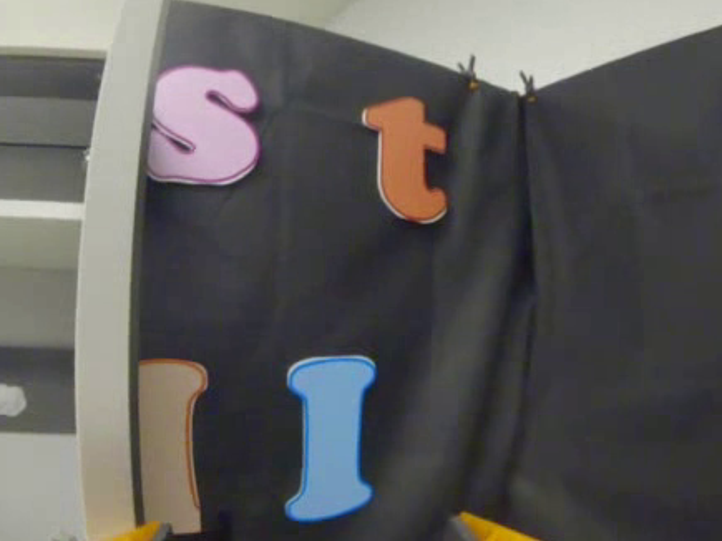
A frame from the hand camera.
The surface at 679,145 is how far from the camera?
746 mm
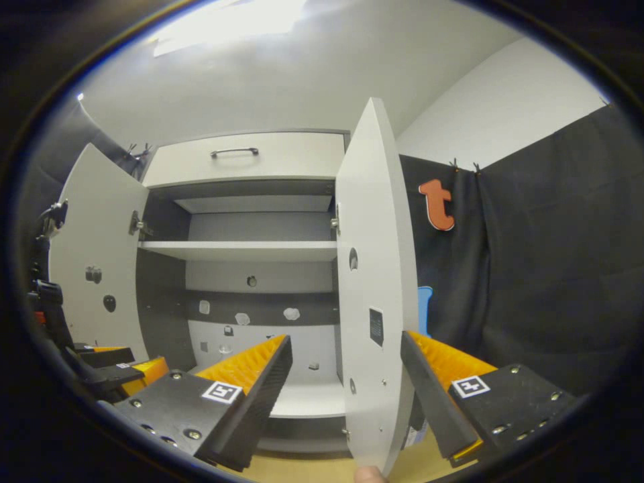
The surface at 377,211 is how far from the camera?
203 mm
